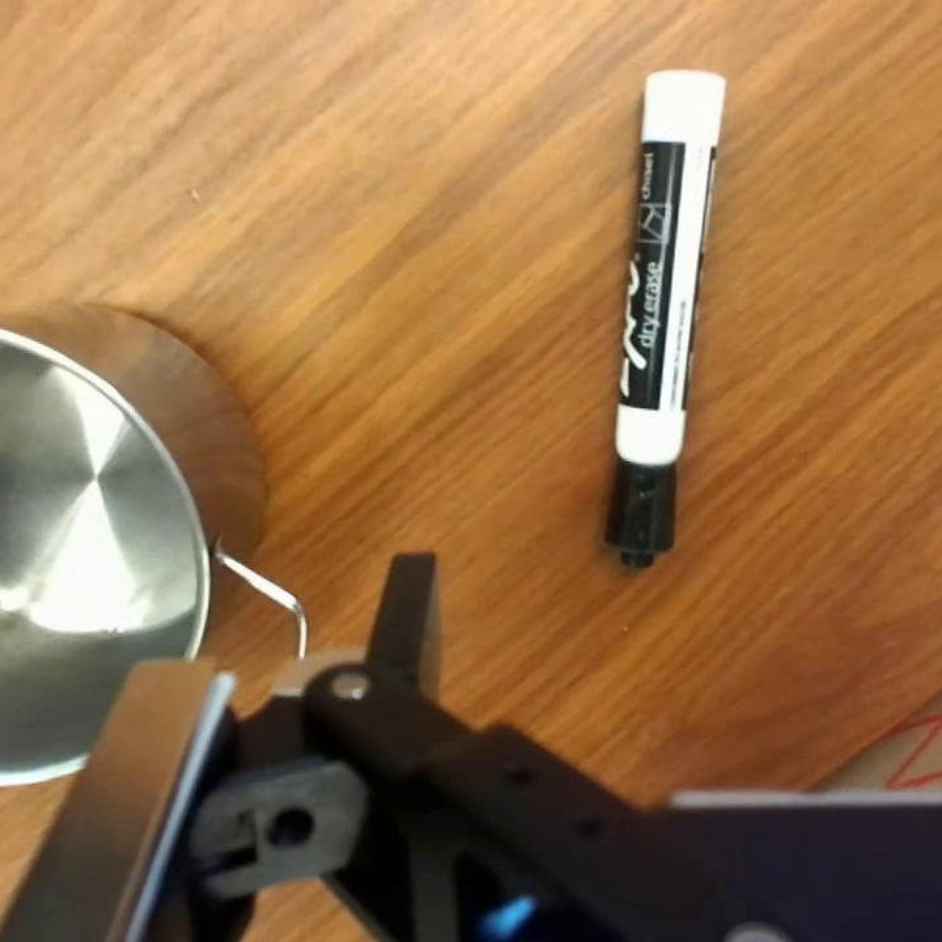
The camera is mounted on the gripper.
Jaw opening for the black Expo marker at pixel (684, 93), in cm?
I'd put it at 2 centimetres.
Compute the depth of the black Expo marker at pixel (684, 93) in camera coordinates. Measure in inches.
Approximately 9 inches.
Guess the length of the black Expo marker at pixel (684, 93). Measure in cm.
Around 13 centimetres long.
